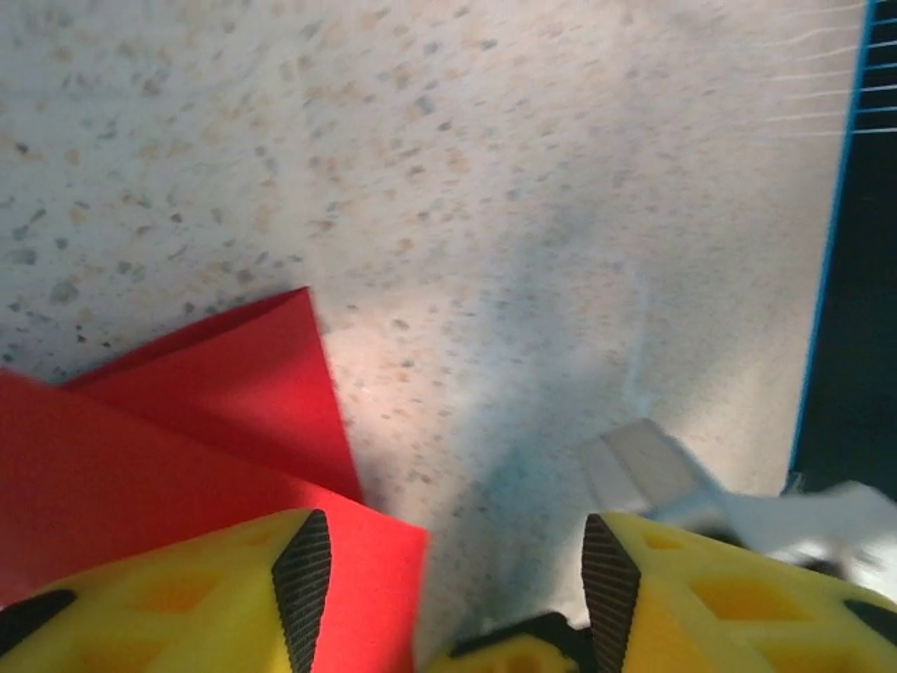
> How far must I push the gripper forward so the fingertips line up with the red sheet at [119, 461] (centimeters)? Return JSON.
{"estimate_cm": 0.5}
